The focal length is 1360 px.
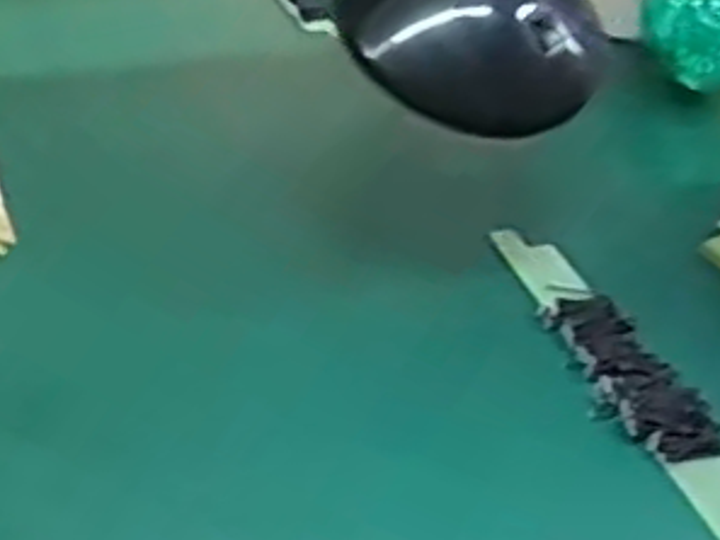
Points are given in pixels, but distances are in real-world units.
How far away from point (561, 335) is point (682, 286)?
0.08 meters

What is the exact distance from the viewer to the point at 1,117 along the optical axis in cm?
74.6

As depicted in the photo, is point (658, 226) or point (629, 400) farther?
point (658, 226)

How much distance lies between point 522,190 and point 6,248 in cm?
27.4

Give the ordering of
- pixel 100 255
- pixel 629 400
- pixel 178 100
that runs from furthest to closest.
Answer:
pixel 178 100
pixel 100 255
pixel 629 400

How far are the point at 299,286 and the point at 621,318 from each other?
0.16 meters

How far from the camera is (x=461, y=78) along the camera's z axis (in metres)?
0.63

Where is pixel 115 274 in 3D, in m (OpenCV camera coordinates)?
(-0.123, 0.002, 0.678)

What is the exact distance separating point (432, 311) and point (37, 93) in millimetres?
271

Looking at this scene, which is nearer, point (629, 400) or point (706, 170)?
point (629, 400)

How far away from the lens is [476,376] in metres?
0.65

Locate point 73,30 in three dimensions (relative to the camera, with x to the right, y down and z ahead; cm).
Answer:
(-19.4, -16.3, 90.8)

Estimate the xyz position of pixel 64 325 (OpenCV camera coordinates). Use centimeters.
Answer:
(-14.3, 2.7, 64.9)

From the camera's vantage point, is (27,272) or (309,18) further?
(309,18)

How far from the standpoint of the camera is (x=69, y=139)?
2.461ft

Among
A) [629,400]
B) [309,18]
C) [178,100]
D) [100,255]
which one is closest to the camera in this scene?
[629,400]

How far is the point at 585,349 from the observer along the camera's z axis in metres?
0.65

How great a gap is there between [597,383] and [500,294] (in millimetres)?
73

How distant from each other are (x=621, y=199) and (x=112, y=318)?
0.939 ft

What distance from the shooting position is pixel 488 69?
0.63m

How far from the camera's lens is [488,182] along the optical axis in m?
0.74

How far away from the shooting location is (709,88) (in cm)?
83.9

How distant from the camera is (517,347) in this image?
0.66 m
